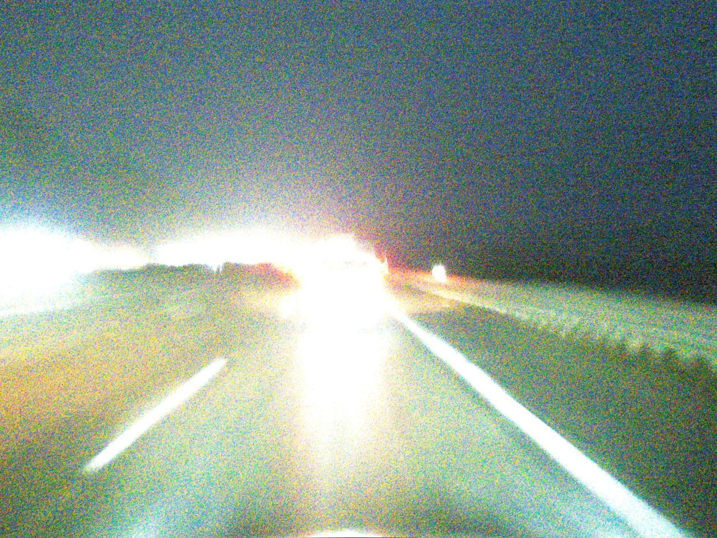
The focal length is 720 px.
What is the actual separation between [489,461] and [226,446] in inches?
87.2

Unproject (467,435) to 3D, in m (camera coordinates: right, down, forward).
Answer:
(1.02, 1.48, 6.78)

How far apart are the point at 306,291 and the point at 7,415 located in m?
8.80

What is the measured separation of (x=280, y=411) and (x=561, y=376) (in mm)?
4727

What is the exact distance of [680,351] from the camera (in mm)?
12056

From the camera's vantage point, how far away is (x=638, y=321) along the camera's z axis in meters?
13.2

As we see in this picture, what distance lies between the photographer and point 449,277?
38.5 meters

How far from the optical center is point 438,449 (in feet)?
20.6

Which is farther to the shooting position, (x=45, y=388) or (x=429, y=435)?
(x=45, y=388)

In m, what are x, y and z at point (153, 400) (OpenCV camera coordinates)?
(-2.30, 1.40, 8.11)

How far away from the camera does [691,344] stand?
11.2 metres

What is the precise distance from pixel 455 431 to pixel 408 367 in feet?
14.2

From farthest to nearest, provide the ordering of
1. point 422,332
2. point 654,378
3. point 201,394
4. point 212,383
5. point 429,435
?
point 422,332, point 654,378, point 212,383, point 201,394, point 429,435

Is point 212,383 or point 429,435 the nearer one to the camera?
point 429,435

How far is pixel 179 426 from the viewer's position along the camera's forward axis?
696 cm

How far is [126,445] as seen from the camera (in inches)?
243

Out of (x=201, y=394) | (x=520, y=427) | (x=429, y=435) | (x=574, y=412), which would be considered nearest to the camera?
(x=429, y=435)

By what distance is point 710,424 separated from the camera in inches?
297

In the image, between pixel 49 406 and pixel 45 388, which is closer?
pixel 49 406

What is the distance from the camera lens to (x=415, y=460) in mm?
5901

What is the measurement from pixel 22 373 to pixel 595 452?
25.1 feet

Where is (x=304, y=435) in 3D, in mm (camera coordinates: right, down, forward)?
(-494, 1445, 6621)

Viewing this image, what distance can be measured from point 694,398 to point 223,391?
5.86 m
